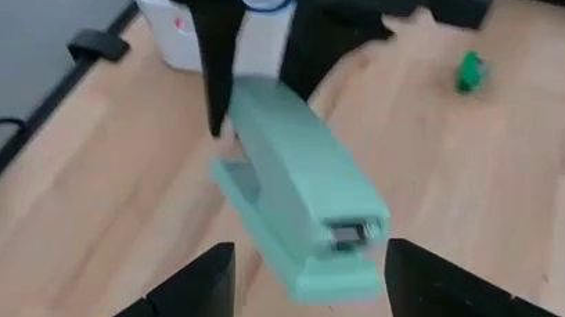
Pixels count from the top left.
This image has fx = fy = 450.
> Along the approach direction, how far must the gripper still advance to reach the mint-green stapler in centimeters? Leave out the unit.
3.3
